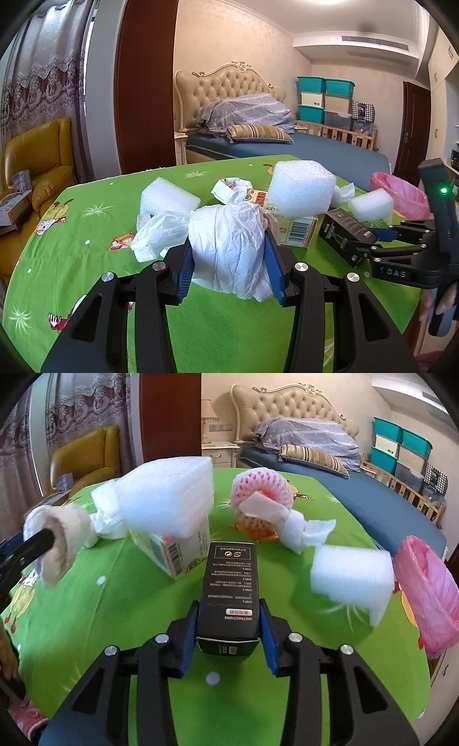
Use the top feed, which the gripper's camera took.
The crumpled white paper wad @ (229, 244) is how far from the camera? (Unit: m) 0.092 m
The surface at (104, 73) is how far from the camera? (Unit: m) 0.894 m
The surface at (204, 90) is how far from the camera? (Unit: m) 1.875 m
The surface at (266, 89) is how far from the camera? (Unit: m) 2.502 m
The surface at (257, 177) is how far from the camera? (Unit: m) 0.440 m
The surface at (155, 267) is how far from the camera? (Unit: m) 0.071 m
